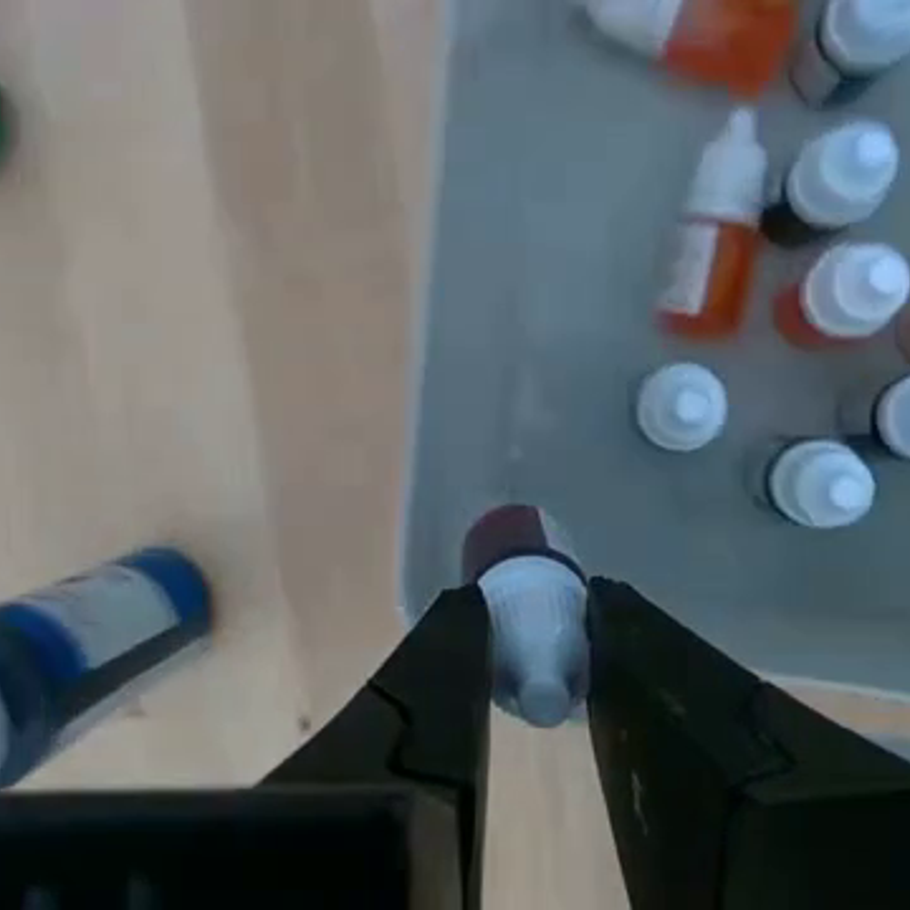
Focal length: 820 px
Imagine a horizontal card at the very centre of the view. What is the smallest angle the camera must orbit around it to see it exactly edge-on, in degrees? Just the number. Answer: 79
